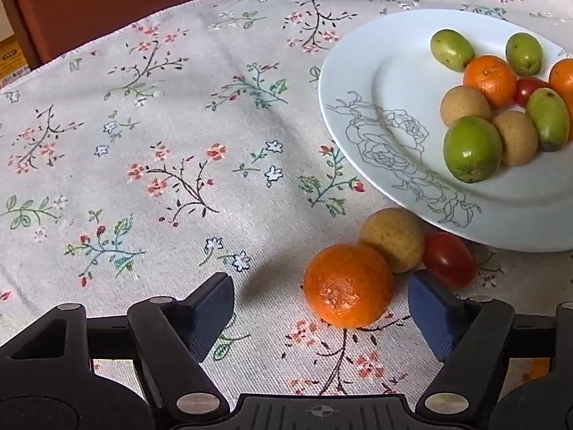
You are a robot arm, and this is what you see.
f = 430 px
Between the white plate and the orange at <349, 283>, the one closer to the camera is the orange.
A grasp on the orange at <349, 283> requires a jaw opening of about 34 millimetres.
